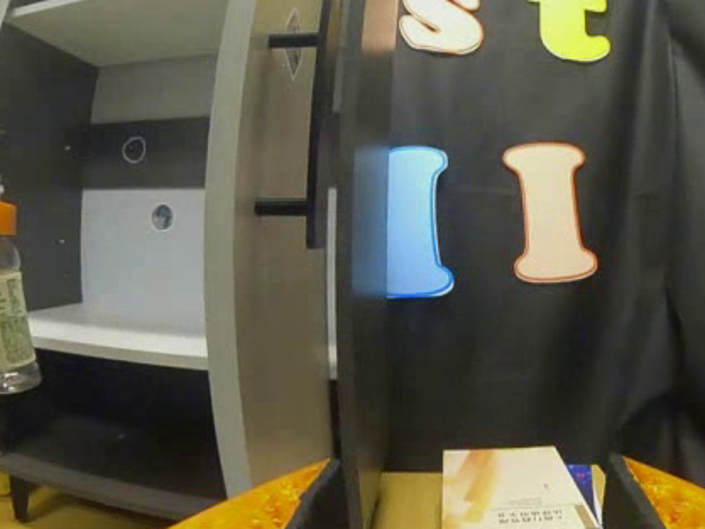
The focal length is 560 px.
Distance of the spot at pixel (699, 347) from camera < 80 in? yep
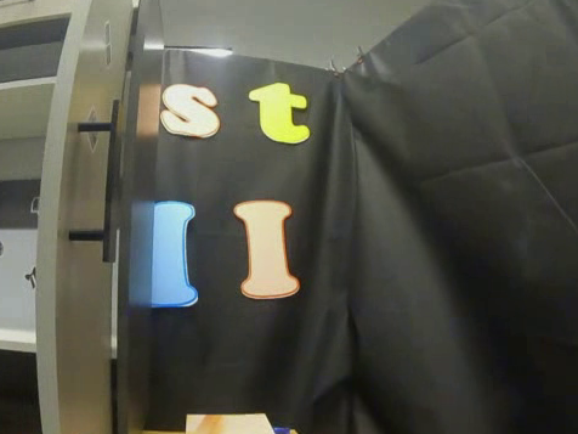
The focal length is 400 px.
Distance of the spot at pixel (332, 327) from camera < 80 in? yep
